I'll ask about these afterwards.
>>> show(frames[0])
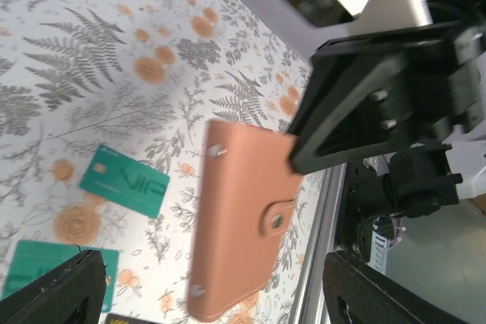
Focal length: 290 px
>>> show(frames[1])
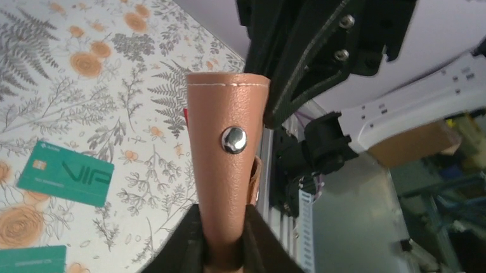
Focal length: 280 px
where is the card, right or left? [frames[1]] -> left
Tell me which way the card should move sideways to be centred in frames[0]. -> right
